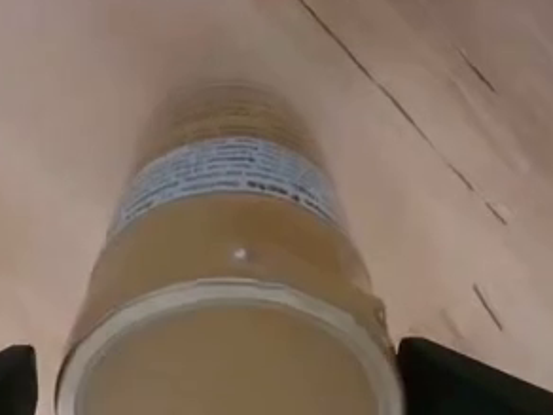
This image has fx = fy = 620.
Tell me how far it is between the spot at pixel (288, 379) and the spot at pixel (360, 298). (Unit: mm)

19mm

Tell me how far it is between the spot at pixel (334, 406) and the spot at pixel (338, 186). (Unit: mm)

106mm

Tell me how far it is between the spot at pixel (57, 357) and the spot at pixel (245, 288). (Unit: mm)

158mm

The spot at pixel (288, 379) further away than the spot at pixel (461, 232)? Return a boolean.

false

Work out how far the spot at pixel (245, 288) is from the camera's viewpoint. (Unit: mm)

102mm

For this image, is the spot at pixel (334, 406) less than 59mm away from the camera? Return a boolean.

false

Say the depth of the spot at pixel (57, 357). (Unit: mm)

229mm

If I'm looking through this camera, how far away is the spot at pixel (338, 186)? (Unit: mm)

205mm

